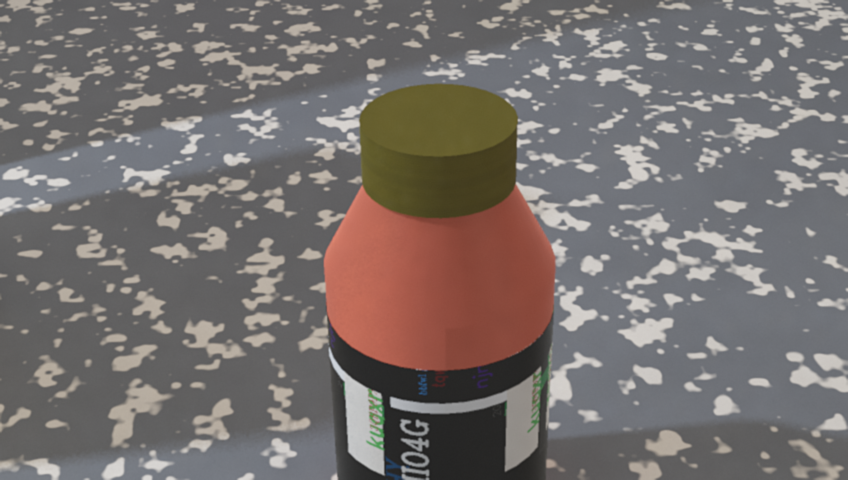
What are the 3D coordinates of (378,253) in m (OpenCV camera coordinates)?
(-0.009, 0.003, 0.250)

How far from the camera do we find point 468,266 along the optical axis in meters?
0.247

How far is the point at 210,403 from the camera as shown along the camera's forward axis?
0.342 meters

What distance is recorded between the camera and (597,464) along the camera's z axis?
1.050 feet

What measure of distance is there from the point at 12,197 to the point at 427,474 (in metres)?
0.222

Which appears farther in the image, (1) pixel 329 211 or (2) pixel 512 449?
(1) pixel 329 211

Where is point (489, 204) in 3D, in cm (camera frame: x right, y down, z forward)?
(1.2, -0.7, 24.6)

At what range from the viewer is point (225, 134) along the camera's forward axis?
0.468 metres

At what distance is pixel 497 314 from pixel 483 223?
1.7 cm

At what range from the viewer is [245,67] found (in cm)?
51.5

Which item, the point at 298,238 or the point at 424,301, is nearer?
the point at 424,301

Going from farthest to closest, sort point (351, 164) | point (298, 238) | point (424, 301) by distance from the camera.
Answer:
1. point (351, 164)
2. point (298, 238)
3. point (424, 301)

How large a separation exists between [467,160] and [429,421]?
55mm

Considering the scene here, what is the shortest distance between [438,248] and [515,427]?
0.045 metres

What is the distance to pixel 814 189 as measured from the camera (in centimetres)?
43.0

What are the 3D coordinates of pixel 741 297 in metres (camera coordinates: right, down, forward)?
(0.091, 0.016, 0.379)

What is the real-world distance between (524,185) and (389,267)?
0.192 meters

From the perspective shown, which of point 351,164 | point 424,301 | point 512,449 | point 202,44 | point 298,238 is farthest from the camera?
point 202,44

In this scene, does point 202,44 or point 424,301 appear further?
point 202,44

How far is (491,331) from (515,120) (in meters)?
0.040

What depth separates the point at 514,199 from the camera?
25.4cm

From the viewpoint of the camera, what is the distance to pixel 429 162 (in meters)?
0.238

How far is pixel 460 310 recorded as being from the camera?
247mm
